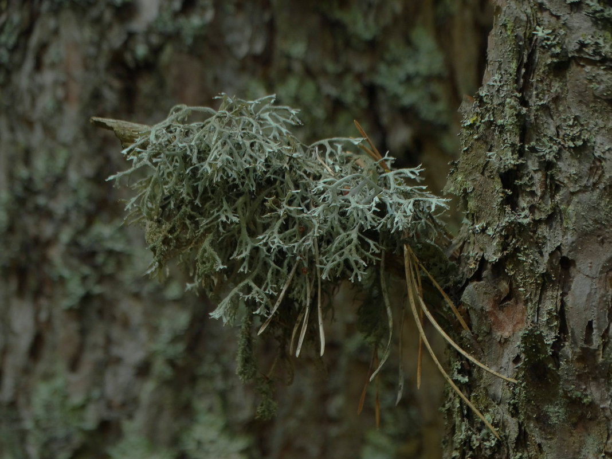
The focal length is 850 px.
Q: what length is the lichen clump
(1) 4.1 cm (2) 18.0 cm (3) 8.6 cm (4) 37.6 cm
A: 3
